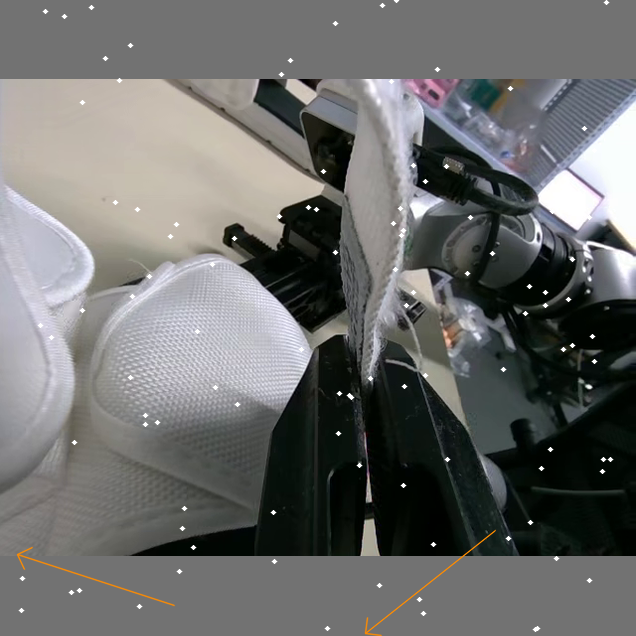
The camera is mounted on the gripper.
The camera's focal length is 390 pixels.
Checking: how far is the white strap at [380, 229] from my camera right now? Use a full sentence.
Along the camera's viewing axis, the white strap at [380, 229] is 6.3 centimetres out.
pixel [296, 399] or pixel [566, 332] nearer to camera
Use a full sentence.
Of pixel [296, 399] and pixel [566, 332], nearest the camera position is pixel [296, 399].
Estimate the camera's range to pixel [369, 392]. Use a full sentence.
From where the picture was taken, pixel [369, 392] is about 7.2 centimetres away.
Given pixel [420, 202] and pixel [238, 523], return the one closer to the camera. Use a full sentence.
Between pixel [420, 202] and pixel [238, 523], the one that comes first in depth is pixel [238, 523].
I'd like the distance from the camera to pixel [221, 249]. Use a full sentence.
The estimated depth of pixel [221, 249] from the camera is 24.8 centimetres.
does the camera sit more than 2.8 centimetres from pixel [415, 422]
Yes.
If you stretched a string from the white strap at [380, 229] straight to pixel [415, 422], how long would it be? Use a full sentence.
The direct distance between the white strap at [380, 229] and pixel [415, 422] works out to 3.2 centimetres.
